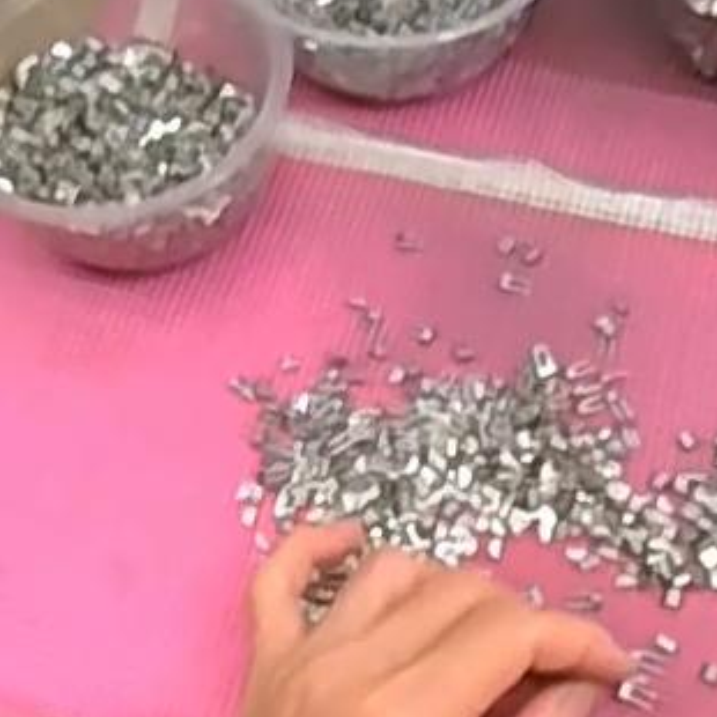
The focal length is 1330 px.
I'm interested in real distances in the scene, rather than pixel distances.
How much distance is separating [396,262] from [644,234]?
87 millimetres

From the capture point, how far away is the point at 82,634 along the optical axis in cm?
40.4

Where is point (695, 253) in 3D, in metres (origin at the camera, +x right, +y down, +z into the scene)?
(0.117, -0.037, 0.453)

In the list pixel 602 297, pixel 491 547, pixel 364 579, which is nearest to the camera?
pixel 364 579

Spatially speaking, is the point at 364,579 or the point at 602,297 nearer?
the point at 364,579

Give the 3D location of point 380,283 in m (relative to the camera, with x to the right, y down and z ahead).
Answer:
(0.008, -0.026, 0.458)

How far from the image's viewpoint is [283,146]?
0.488 meters

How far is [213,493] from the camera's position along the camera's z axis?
42.3 centimetres

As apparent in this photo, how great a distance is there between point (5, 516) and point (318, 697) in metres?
0.151

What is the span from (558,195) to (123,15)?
0.189 m

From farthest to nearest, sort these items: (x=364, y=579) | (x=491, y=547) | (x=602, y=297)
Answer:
(x=602, y=297) > (x=491, y=547) > (x=364, y=579)

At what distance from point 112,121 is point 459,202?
0.401ft

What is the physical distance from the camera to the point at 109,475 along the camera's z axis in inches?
16.99

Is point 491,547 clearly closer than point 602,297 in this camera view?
Yes

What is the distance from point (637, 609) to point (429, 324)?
119mm

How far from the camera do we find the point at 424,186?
1.569 feet

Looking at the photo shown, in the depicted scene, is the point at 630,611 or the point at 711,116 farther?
the point at 711,116

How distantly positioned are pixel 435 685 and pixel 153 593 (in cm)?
12.4

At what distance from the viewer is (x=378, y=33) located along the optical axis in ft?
1.488

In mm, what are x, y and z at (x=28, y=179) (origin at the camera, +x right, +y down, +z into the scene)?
(-106, -58, 439)

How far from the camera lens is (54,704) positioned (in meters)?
0.394

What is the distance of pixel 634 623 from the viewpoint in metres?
0.388

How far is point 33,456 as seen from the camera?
0.435 meters
